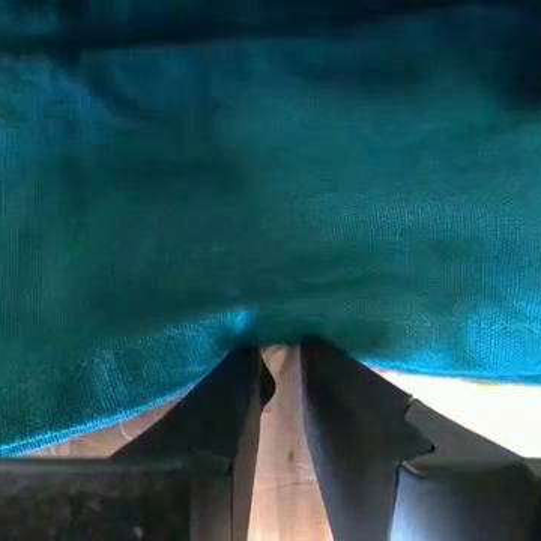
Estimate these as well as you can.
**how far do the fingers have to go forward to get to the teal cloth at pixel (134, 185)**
Roughly 1.9 cm.

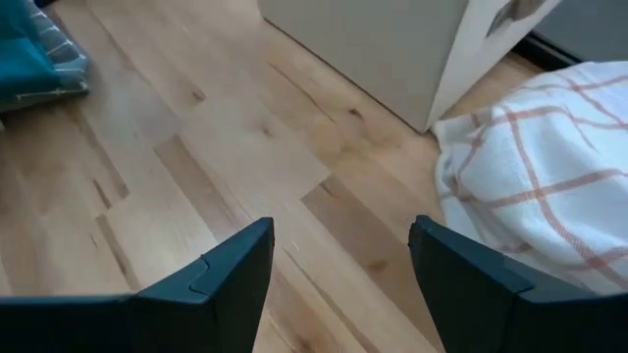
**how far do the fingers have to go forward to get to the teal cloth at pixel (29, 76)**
Roughly 27.1 cm.

